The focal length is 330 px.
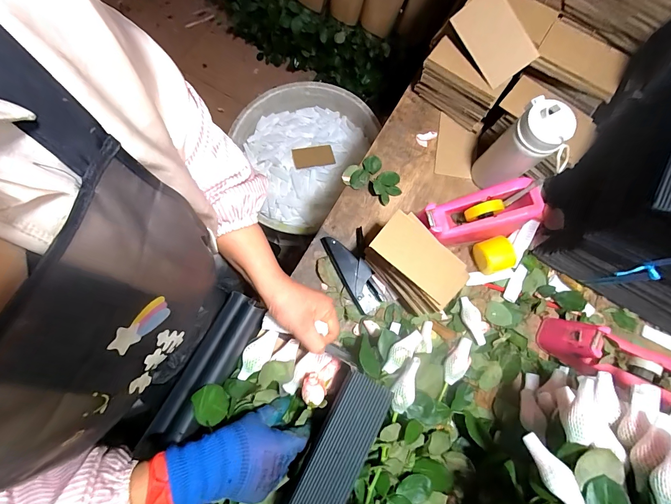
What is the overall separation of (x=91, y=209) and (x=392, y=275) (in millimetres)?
405

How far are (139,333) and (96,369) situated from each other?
0.113 feet

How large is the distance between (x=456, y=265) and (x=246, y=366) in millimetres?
340

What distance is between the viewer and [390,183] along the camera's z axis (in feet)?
2.044

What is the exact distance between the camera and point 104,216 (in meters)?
0.205

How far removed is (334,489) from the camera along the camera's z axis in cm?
35.0

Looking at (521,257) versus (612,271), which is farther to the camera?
(521,257)

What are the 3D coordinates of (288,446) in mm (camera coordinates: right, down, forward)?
(-56, 232, 387)

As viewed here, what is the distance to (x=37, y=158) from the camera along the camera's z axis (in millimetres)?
171

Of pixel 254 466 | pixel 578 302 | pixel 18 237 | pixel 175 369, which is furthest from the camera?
pixel 578 302

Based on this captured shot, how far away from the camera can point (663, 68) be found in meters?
0.445

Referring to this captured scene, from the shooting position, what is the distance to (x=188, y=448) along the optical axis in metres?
0.348

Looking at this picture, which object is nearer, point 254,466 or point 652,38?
point 254,466

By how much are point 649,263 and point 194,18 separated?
2.251 m

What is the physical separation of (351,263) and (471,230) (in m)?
0.208

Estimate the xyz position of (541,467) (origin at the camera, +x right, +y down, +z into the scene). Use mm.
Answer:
(234, 245, 370)

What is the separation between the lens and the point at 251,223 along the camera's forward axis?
41.2 cm

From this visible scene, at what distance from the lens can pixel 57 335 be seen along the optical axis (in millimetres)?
197

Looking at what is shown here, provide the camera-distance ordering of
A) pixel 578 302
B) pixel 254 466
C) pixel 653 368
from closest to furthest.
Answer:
pixel 254 466 < pixel 653 368 < pixel 578 302

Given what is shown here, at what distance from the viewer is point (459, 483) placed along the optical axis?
1.744ft

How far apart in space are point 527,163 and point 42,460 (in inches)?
26.52

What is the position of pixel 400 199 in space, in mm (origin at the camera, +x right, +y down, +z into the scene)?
(125, -100, 620)

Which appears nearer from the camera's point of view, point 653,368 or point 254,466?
point 254,466
